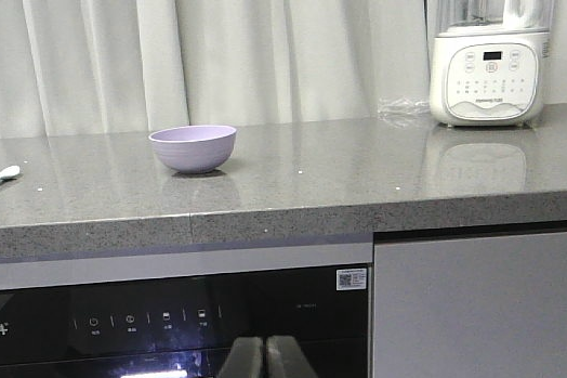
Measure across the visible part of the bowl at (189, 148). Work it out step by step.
Physical size ≈ 11.7 cm
Endpoints: (153, 148), (233, 148)
Size in pixels = 233 - 153 = 80 px
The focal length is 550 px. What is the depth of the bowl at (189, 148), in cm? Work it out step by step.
Depth = focal length · physical size / size in pixels = 550 · 11.7 / 80 = 80.4 cm
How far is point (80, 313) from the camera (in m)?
0.708
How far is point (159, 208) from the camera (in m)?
0.674
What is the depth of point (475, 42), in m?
0.961
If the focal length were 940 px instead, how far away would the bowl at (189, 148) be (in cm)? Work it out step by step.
Depth = focal length · physical size / size in pixels = 940 · 11.7 / 80 = 137.5 cm
